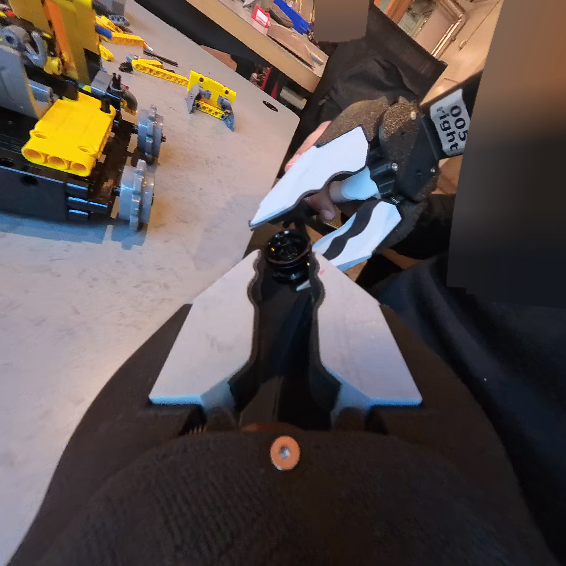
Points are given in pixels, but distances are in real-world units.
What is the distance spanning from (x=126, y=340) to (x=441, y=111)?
24.1 cm

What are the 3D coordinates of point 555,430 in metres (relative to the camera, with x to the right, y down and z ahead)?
(0.138, 0.074, 0.125)

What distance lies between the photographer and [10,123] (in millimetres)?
123

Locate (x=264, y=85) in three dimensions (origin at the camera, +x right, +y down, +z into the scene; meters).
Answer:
(-0.041, -0.473, 0.589)

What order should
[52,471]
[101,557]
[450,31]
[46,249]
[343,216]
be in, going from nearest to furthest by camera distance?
[101,557] < [52,471] < [46,249] < [343,216] < [450,31]

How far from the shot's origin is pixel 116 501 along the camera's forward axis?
0.045 metres

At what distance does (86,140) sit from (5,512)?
0.499 ft

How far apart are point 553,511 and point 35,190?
0.281 meters

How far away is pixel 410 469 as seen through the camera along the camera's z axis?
0.048 m

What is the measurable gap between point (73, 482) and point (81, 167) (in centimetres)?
13.3

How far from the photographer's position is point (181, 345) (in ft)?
0.258

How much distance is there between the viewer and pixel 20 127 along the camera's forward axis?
4.91 inches

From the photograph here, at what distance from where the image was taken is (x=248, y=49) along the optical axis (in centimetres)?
51.1

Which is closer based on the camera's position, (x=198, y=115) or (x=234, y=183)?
(x=234, y=183)

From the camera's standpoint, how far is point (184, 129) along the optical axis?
269 mm

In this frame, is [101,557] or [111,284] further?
[111,284]

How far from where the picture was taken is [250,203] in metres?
0.245

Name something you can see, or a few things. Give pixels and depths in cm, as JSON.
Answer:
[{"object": "grey table", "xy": [86, 302], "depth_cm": 12.2}, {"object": "small yellow sub-assembly", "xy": [212, 98], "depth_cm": 32.4}]
